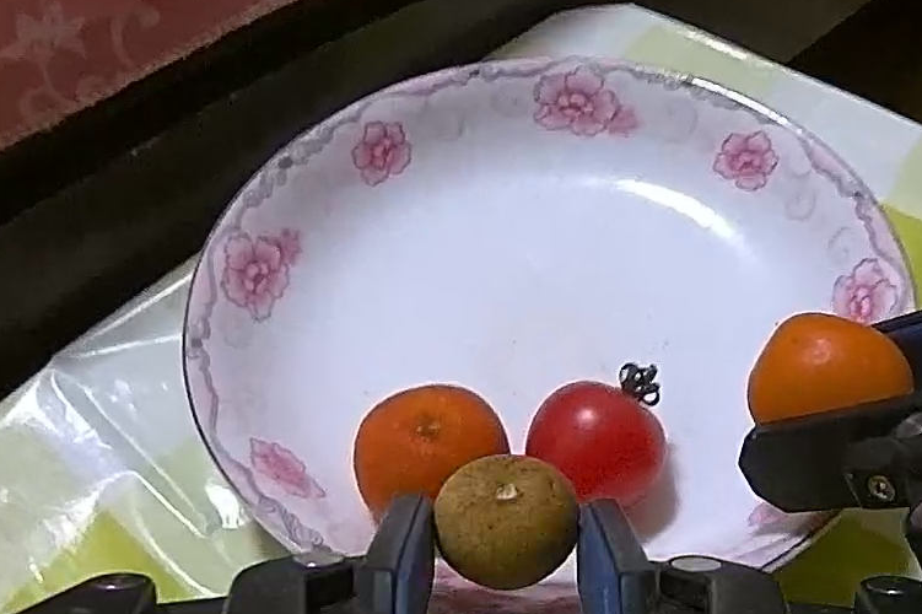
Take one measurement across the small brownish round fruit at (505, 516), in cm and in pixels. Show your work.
Actual size ≈ 2.4 cm
Opposite edges: (505, 454), (505, 591)
Size in the image = 591 - 454 = 137 px
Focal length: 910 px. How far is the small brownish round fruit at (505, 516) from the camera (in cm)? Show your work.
Depth = focal length × actual size / size in the image = 910 × 2.4 / 137 = 15.9 cm
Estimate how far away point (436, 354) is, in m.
0.24
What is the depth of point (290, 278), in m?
0.25
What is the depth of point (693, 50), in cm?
33.3
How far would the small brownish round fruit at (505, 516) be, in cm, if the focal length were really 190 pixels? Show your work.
Depth = focal length × actual size / size in the image = 190 × 2.4 / 137 = 3.3 cm
